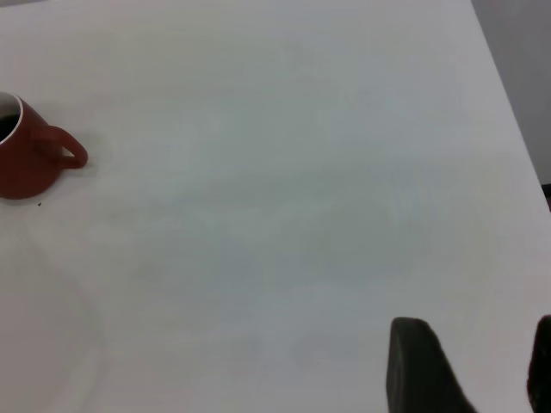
**distance camera point [84, 120]**
~626 millimetres

**Point [270, 228] is how far from the camera?**
~536 millimetres

**Say whether the red cup is located less than 300 millimetres from the camera that shot this. Write 1 for yes and 0 for no.**
0

